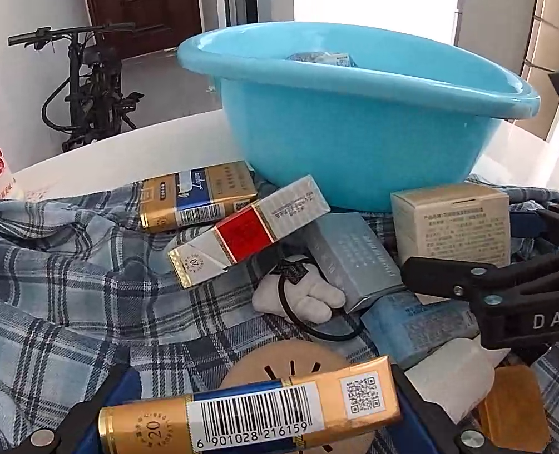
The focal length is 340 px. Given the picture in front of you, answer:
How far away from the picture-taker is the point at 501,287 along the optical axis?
0.394 ft

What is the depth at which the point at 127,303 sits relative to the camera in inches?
7.33

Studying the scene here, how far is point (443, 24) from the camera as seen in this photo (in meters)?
1.480

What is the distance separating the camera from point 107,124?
1.510 metres

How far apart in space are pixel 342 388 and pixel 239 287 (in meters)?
0.144

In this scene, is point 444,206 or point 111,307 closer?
point 444,206

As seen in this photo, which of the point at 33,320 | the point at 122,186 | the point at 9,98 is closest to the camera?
the point at 33,320

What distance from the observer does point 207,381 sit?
173 millimetres

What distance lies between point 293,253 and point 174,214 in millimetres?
89

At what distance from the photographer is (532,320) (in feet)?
0.325

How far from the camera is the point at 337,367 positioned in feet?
0.543

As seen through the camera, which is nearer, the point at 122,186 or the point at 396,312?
the point at 396,312

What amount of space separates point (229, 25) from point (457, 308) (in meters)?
3.278

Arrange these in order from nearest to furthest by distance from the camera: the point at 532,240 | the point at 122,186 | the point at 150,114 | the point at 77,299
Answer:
the point at 77,299, the point at 532,240, the point at 122,186, the point at 150,114

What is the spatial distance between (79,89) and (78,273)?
1180 mm

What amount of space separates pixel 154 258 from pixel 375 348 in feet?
0.522

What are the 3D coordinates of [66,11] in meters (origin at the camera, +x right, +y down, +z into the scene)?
(-1.673, -1.870, 1.996)

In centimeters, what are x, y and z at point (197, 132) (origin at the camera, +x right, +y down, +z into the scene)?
(-9.6, -11.5, 39.0)

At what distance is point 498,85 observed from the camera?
0.255m

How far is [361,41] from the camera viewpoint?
1.223ft

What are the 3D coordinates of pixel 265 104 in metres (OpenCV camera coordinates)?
(-0.008, -0.077, 0.206)

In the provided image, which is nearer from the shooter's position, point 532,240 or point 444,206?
point 444,206

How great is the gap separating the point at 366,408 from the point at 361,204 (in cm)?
17.9
